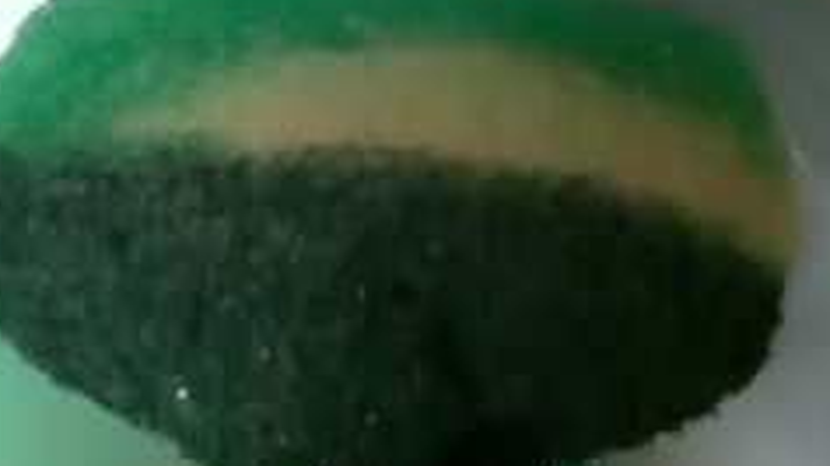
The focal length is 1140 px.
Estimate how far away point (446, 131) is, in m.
0.080
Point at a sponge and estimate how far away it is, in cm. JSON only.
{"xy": [376, 275], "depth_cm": 7.8}
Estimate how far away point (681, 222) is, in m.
0.085
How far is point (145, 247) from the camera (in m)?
0.077
